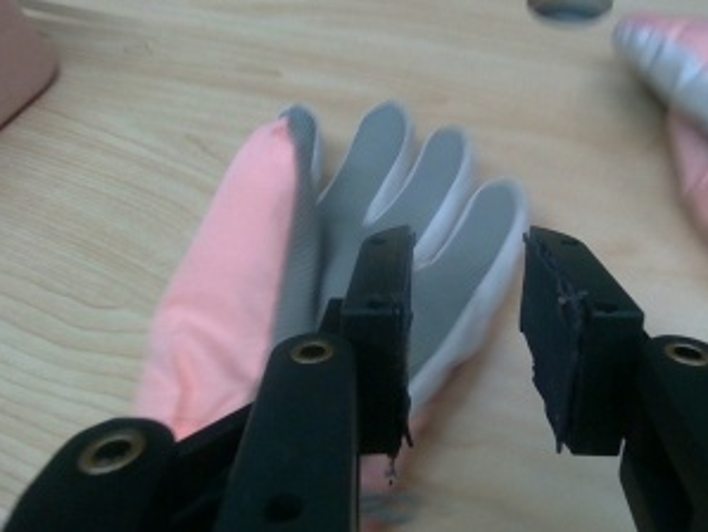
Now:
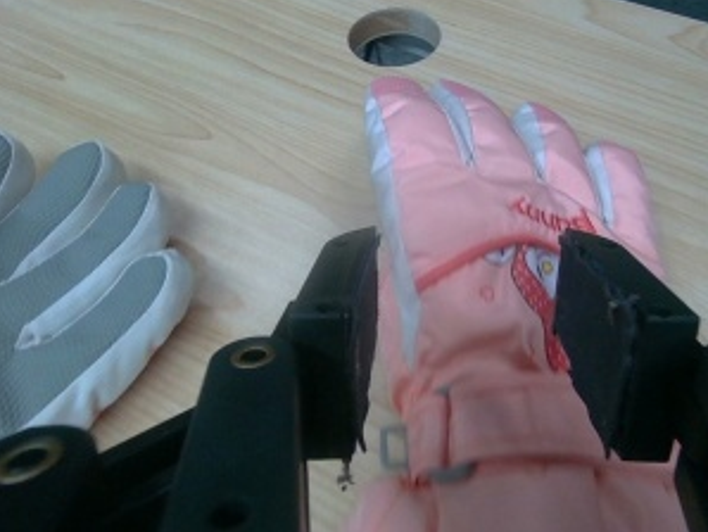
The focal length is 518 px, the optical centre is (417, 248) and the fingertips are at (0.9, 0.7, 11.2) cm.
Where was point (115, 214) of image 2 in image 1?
[439, 156]
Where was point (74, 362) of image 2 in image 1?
[468, 275]
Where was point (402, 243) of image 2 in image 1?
out of view
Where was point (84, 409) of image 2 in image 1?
[489, 318]
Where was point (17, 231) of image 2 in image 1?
[357, 181]
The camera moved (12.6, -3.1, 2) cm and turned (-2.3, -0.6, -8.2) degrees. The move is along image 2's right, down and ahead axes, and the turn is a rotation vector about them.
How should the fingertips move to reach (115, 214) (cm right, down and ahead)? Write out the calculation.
In image 1: (439, 156)
Lens distortion: small
With the camera's turn undone = (439, 156) rotated by (2.3, 0.6, 8.2) degrees = (459, 139)
Shift in x = 459 - 115 = 344 px
Pixels from centre = 459 - 417 = 42 px
Depth = (focal length * move right - pixels from centre * move ahead) / shift = (518 * 12.6 - 42 * 2) / 344 = (6526.8 - 84) / 344 = 6442.8 / 344 = 18.7 cm
Right of the camera = (x - centre x) * depth / focal length = (115 - 417) * 18.7 / 518 = -10.9 cm
Down from the camera = (y - centre y) * depth / focal length = (214 - 248) * 18.7 / 518 = -1.2 cm
From the fingertips = (right, down, depth) - fingertips = (-10.9, -1.2, 18.7) - (0.9, 0.7, 11.2) = (-11.8, -1.9, 7.5) cm
Between the fingers? no
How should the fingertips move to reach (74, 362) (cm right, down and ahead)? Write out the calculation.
In image 1: (468, 275)
Lens distortion: small
With the camera's turn undone = (468, 275) rotated by (2.3, 0.6, 8.2) degrees = (470, 262)
Shift in x = 470 - 74 = 396 px
Pixels from centre = 470 - 417 = 53 px
Depth = (focal length * move right - pixels from centre * move ahead) / shift = (518 * 12.6 - 53 * 2) / 396 = (6526.8 - 106) / 396 = 6420.8 / 396 = 16.2 cm
Right of the camera = (x - centre x) * depth / focal length = (74 - 417) * 16.2 / 518 = -10.7 cm
Down from the camera = (y - centre y) * depth / focal length = (362 - 248) * 16.2 / 518 = 3.6 cm
From the fingertips = (right, down, depth) - fingertips = (-10.7, 3.6, 16.2) - (0.9, 0.7, 11.2) = (-11.6, 2.9, 5.0) cm
Between the fingers? no
